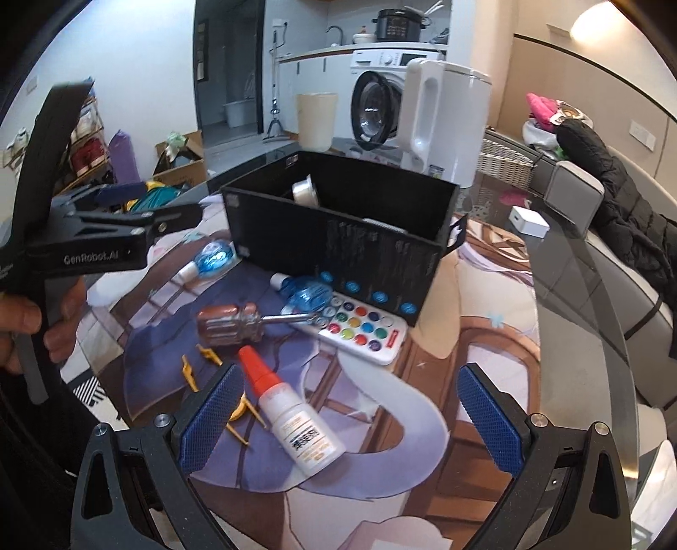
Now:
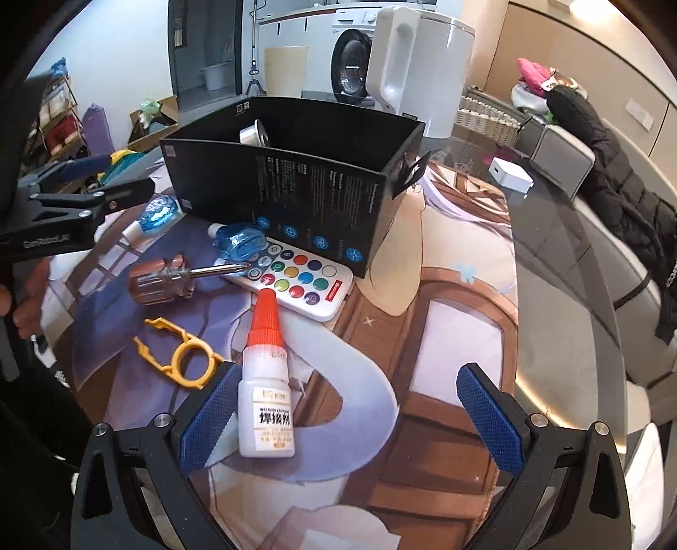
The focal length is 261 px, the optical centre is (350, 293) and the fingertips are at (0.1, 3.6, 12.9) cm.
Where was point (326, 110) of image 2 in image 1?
[372, 171]
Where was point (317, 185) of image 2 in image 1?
[384, 250]
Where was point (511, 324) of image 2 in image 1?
[534, 361]
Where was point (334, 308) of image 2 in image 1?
[393, 354]
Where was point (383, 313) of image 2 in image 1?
[432, 357]
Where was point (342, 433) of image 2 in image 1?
[403, 456]
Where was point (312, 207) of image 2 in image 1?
[378, 268]
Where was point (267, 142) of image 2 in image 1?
[318, 197]
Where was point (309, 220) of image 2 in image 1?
[371, 278]
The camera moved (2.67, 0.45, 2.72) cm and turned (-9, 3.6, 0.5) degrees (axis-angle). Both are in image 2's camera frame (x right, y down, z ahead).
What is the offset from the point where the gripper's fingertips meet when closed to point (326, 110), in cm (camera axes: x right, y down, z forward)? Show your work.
Same point in image 1: (372, 171)
Lens distortion: too large to triangulate
Estimated depth ≈ 18.7 cm
Right of the camera ≈ -2.1 cm
Down from the camera ≈ -16.1 cm
Offset = (right, down, depth) - fingertips = (-2.1, -16.1, 18.7) - (0.1, 3.6, 12.9) = (-2.2, -19.7, 5.8) cm
Is that point where the fingertips would close? no
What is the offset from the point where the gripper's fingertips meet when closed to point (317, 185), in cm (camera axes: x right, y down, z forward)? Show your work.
Same point in image 1: (384, 250)
Lens distortion: small
With the camera's turn undone = (384, 250) rotated by (9, -3.6, -0.5) degrees = (368, 207)
Shift in x = 368 - 317 = 51 px
Pixels from centre = 368 - 350 = 18 px
Depth = (focal length · move right - pixels from centre · move ahead) / shift = (261 · 2.67 - 18 · 2.72) / 51 = (696.87 - 48.96) / 51 = 647.91 / 51 = 12.7 cm
Right of the camera ≈ -1.7 cm
Down from the camera ≈ -5.7 cm
Offset = (right, down, depth) - fingertips = (-1.7, -5.7, 12.7) - (0.1, 3.6, 12.9) = (-1.8, -9.3, -0.2) cm
Is that point where the fingertips would close? no
